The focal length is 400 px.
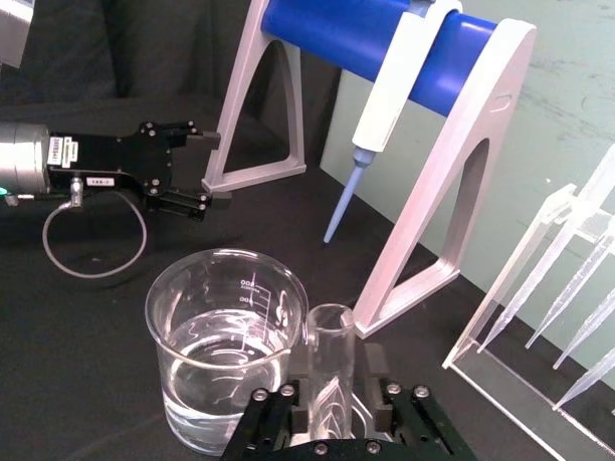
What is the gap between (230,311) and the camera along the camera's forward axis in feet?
0.995

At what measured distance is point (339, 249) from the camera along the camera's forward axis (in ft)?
1.641

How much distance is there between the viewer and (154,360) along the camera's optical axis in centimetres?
33.3

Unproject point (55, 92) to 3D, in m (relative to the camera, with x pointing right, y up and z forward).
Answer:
(-0.439, 0.240, 0.685)

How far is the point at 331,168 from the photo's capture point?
113.6 centimetres

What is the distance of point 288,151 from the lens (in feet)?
2.235

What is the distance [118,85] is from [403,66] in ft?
2.087

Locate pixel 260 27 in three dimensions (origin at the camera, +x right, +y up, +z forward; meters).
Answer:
(-0.053, 0.232, 0.451)

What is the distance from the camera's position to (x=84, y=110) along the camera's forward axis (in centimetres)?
68.6

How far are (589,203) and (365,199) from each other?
0.802 metres

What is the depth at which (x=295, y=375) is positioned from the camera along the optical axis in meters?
0.143

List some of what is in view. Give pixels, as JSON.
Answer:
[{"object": "test tube", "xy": [328, 338]}]

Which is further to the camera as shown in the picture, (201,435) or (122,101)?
(122,101)

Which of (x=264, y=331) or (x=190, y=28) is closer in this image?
(x=264, y=331)

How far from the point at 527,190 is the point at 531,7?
0.294m

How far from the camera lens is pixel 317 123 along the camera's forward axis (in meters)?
1.052

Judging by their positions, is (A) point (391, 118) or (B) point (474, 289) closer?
(A) point (391, 118)

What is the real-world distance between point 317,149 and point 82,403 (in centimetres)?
92.2
